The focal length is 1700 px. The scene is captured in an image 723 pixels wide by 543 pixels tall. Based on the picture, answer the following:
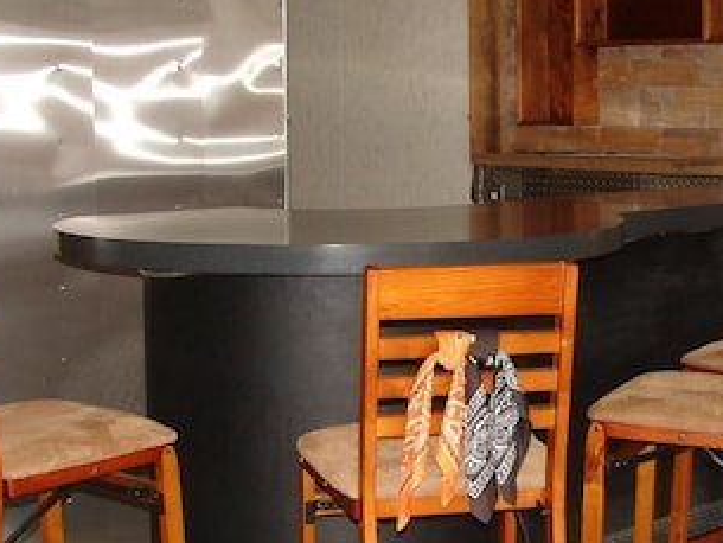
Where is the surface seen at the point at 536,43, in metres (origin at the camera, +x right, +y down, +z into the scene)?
(0.71, -0.92, 6.85)

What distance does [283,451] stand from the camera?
3.45 m

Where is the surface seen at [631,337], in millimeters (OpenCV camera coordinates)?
(672, 165, 4194)

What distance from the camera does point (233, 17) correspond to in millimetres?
5110

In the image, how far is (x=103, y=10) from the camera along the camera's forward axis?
4.82 metres

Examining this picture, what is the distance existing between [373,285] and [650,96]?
4.01 meters

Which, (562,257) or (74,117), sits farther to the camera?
(74,117)

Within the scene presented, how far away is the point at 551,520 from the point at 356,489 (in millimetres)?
343

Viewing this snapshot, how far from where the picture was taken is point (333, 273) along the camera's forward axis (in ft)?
10.3

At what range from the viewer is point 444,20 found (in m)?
7.08

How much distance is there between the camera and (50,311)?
15.6 ft

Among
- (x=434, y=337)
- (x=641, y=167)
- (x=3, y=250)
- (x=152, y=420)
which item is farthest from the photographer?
(x=641, y=167)

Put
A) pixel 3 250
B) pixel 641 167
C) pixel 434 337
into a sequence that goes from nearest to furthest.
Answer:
pixel 434 337 < pixel 3 250 < pixel 641 167

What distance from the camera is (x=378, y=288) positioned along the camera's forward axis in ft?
9.08

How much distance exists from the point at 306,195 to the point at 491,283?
199 inches

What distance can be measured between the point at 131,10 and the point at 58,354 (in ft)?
3.27

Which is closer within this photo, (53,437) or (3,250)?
(53,437)

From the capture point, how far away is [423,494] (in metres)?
2.88

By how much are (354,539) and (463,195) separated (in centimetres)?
376

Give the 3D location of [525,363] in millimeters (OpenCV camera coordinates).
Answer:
(331, 187, 3423)

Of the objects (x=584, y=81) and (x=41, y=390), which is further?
(x=584, y=81)

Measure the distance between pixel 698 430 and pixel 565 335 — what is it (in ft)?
1.80

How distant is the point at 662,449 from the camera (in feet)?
12.5
